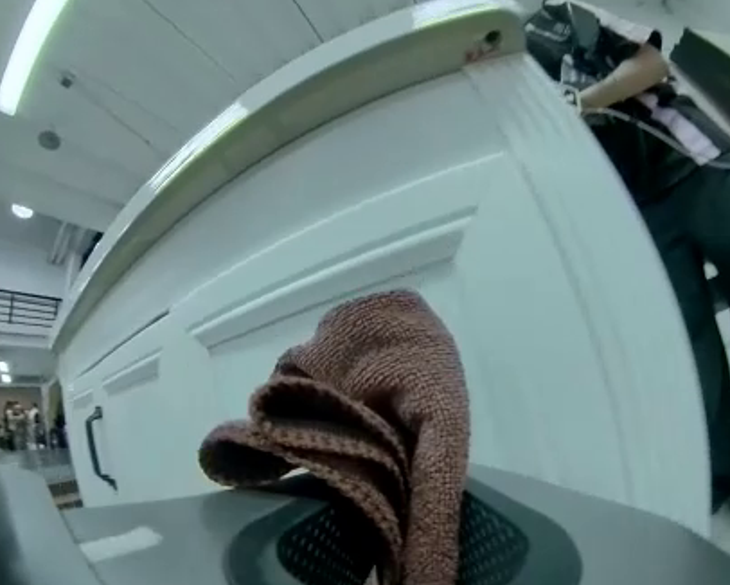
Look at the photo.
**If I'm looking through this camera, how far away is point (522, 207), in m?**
0.124 m

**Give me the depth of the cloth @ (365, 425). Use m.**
0.076 m

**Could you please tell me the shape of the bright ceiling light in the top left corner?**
It is a long, narrow strip that looks slightly curved.

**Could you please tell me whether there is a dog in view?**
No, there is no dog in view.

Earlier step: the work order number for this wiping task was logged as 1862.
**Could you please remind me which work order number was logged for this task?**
Work order number 1862.

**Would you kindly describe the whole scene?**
A folded brown cloth stands up in front of the camera, at the gripper's dark textured pads. Behind it is a white panelled cabinet with a dark handle, and a person in dark clothing is partly visible at the right. The background shows an indoor space with a pale ceiling and lights.

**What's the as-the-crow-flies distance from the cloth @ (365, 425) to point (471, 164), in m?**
0.140 m

